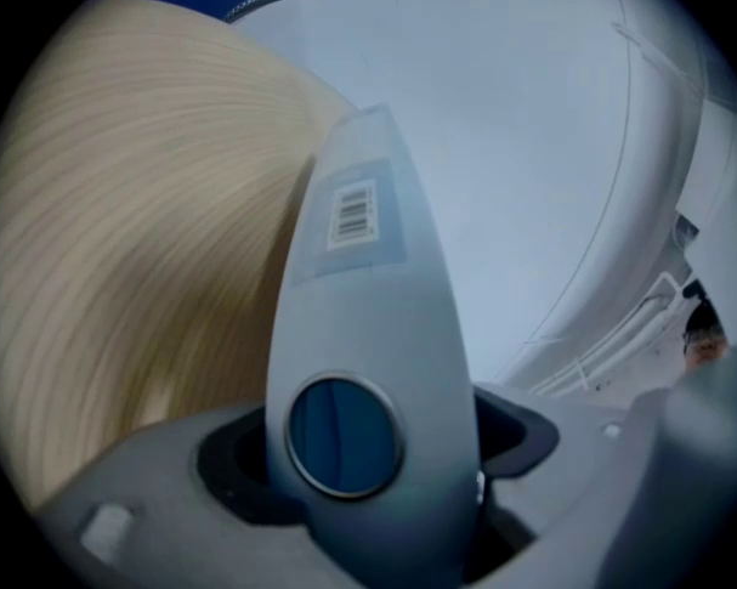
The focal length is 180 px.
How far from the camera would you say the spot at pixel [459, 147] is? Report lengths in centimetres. 56.6
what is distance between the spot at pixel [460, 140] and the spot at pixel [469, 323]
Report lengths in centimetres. 131.0
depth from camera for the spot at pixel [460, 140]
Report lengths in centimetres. 54.5
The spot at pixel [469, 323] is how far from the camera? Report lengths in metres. 1.407
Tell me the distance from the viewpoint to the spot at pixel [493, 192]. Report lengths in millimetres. 672
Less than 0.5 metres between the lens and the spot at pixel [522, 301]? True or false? false
